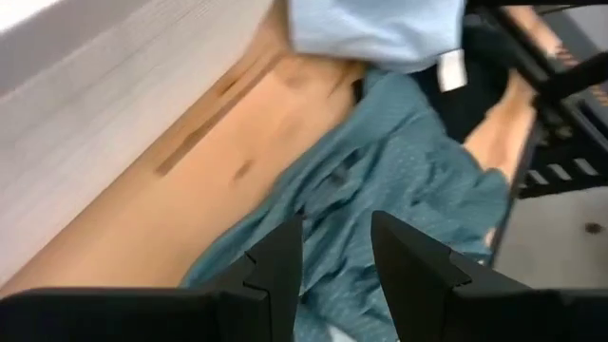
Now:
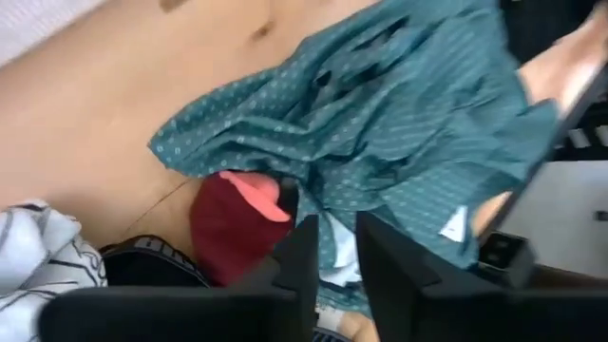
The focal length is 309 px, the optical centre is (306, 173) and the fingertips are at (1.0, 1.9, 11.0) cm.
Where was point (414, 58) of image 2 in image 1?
[370, 185]
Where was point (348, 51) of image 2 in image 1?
[315, 186]
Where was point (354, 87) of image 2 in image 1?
[327, 215]
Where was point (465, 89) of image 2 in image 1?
[420, 188]
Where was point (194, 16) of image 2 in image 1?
[183, 173]
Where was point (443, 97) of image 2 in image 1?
[401, 201]
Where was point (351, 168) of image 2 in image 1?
[338, 283]
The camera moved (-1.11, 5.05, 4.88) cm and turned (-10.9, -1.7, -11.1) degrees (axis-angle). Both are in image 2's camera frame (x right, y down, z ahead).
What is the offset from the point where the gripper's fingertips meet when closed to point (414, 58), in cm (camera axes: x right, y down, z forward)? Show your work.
Same point in image 1: (370, 185)
Lens distortion: small
Corrected for the turn = (370, 185) rotated by (10.9, 1.7, 11.1) degrees = (382, 139)
Shift in y = 139 - 58 = 81 px
Pixels from centre = 139 - 173 = -34 px
Depth = (focal length · move down - pixels from centre · move ahead) / shift = (309 · 5.05 - (-34) · 4.88) / 81 = (1560.45 - (-165.92)) / 81 = 1726.37 / 81 = 21.3 cm
Right of the camera = (x - centre x) · depth / focal length = (414 - 306) · 21.3 / 309 = 7.4 cm
Down from the camera = (y - centre y) · depth / focal length = (58 - 173) · 21.3 / 309 = -7.9 cm
Offset = (right, down, depth) - fingertips = (7.4, -7.9, 21.3) - (1.0, 1.9, 11.0) = (6.4, -9.8, 10.3) cm
Between the fingers? no
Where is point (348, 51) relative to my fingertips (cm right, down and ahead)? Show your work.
Same point in image 1: (315, 186)
Lens distortion: small
Corrected for the turn = (315, 186) rotated by (10.9, 1.7, 11.1) degrees = (327, 130)
Shift in y = 130 - 51 = 79 px
Pixels from centre = 130 - 173 = -43 px
Depth = (focal length · move down - pixels from centre · move ahead) / shift = (309 · 5.05 - (-43) · 4.88) / 79 = (1560.45 - (-209.84)) / 79 = 1770.29 / 79 = 22.4 cm
Right of the camera = (x - centre x) · depth / focal length = (348 - 306) · 22.4 / 309 = 3.0 cm
Down from the camera = (y - centre y) · depth / focal length = (51 - 173) · 22.4 / 309 = -8.8 cm
Offset = (right, down, depth) - fingertips = (3.0, -8.8, 22.4) - (1.0, 1.9, 11.0) = (2.0, -10.7, 11.4) cm
Between the fingers? no
